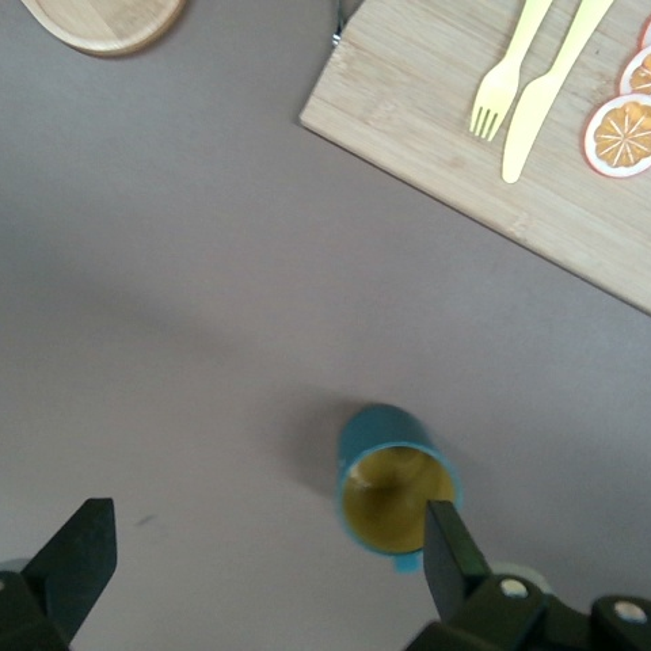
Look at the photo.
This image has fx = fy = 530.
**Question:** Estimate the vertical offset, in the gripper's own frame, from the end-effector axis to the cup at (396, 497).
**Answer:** Go 9.5 cm down.

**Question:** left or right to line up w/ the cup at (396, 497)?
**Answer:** Right, that's it.

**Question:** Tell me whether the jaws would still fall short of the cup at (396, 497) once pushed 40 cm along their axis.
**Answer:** No

